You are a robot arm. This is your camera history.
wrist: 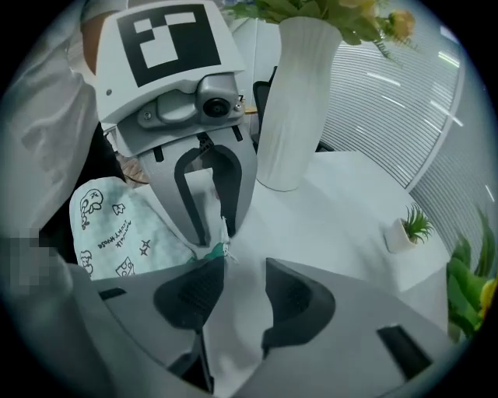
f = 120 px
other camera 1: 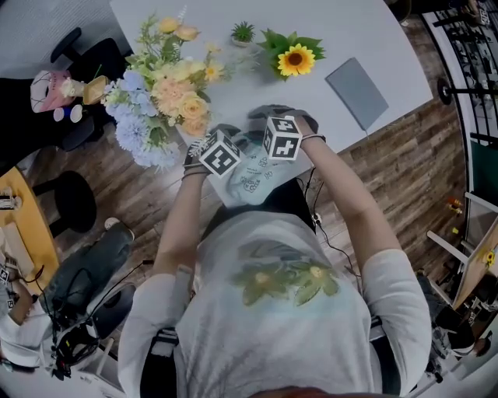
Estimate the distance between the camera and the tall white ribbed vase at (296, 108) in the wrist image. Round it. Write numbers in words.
Four inches.
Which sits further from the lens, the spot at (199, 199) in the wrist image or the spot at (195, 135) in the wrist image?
The spot at (199, 199) in the wrist image.
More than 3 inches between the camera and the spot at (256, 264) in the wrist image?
Yes.
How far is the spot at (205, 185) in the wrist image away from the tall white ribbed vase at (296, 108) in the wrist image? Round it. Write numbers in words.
Seven inches.
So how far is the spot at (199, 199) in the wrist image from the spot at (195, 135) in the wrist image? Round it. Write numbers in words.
Four inches.
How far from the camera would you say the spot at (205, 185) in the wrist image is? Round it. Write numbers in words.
Seven inches.
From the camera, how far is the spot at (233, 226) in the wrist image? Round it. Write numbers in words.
Five inches.
